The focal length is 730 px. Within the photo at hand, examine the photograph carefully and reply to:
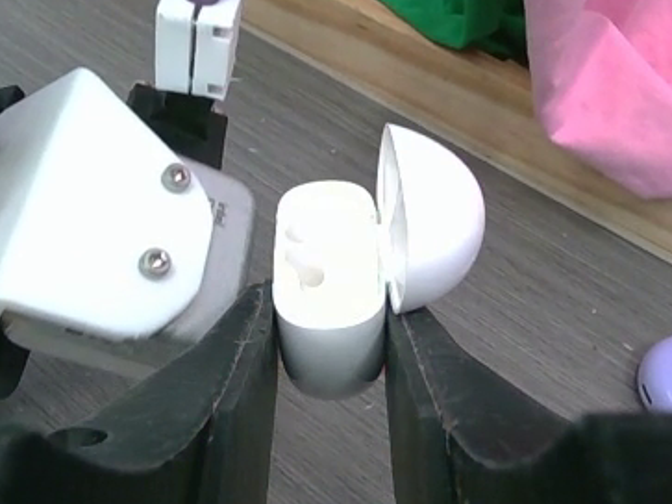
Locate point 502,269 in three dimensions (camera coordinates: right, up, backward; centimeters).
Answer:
(7.9, -0.8, -34.5)

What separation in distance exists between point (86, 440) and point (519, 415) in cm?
4.6

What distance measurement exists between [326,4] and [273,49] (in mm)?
55

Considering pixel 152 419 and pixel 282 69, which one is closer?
pixel 152 419

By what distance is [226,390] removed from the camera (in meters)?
0.093

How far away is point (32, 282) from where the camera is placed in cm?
12.3

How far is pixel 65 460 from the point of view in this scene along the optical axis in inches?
1.64

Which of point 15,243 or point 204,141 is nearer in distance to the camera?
point 15,243

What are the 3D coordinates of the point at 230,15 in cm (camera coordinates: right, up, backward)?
(-2.1, 4.6, -14.0)

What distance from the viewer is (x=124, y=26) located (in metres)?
0.428

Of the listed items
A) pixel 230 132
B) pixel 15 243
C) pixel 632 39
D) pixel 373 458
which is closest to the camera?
pixel 15 243

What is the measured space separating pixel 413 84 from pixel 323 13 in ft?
0.212

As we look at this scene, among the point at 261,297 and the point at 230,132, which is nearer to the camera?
the point at 261,297

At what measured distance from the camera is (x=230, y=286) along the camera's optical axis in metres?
0.141

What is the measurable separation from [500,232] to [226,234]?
9.44 inches

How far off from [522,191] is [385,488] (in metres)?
0.179

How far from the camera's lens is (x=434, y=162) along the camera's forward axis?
0.440ft

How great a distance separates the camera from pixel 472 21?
339mm

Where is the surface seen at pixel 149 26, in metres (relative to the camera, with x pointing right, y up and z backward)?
(-0.112, 0.135, -0.431)

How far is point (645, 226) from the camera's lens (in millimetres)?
355

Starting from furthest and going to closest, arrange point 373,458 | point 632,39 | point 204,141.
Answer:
point 632,39, point 373,458, point 204,141

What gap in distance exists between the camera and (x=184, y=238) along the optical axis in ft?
0.447

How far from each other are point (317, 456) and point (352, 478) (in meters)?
0.015
